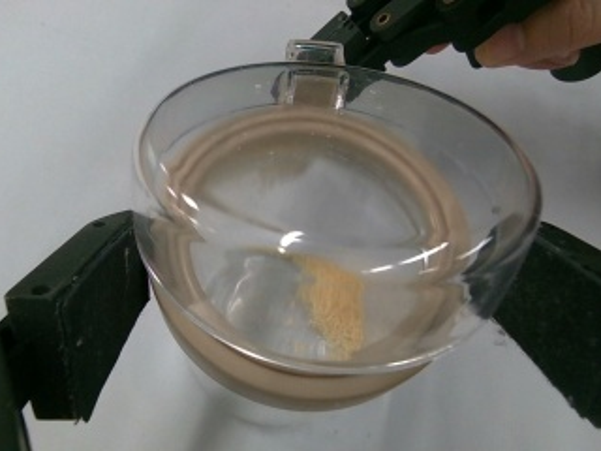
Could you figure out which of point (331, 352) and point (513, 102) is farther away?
point (513, 102)
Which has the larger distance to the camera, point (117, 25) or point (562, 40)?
point (117, 25)
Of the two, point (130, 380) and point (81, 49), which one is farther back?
point (81, 49)
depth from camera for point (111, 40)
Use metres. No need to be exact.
approx. 0.25 m
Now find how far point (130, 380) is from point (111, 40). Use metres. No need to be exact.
approx. 0.21 m
